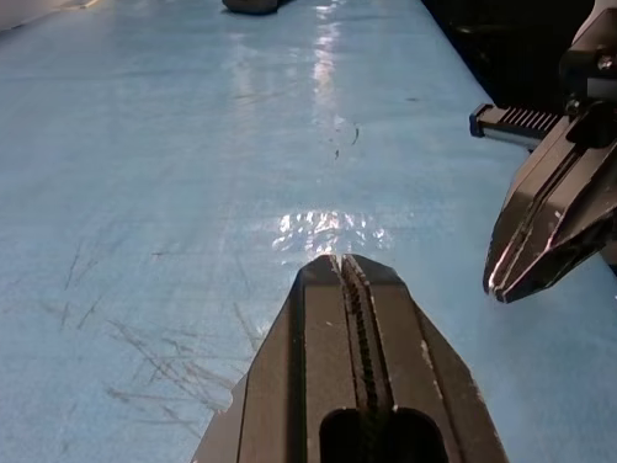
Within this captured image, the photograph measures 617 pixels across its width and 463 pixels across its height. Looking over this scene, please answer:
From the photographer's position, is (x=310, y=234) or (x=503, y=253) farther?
(x=310, y=234)

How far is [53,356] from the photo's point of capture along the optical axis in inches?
8.92

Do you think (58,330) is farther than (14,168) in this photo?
No

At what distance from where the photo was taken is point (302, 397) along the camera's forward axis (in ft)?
0.21

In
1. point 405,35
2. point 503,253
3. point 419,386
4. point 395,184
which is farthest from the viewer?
point 405,35

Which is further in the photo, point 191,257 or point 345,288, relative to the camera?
point 191,257

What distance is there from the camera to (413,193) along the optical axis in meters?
0.31

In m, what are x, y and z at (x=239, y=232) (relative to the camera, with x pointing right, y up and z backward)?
(-0.041, -0.001, -0.293)

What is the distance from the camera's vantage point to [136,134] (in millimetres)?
401

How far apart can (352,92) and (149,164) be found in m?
0.19

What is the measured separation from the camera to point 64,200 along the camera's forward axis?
1.094 ft

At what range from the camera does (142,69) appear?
528 millimetres

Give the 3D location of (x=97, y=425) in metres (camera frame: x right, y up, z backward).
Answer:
(-0.086, -0.080, -0.197)

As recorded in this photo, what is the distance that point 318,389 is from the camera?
0.213 ft

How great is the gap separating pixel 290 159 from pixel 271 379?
0.29 metres

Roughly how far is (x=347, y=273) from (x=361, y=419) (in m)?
0.03

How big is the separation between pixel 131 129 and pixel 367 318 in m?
0.38

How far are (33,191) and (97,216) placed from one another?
71 mm

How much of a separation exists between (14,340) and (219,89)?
303 mm

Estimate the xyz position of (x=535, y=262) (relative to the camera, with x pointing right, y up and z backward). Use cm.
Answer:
(5.8, -0.8, -12.5)

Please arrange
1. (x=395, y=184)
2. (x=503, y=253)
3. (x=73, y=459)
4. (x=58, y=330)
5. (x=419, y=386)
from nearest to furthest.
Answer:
(x=419, y=386) < (x=503, y=253) < (x=73, y=459) < (x=58, y=330) < (x=395, y=184)

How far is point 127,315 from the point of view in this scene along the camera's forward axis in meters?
0.24

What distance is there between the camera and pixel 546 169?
0.14 m
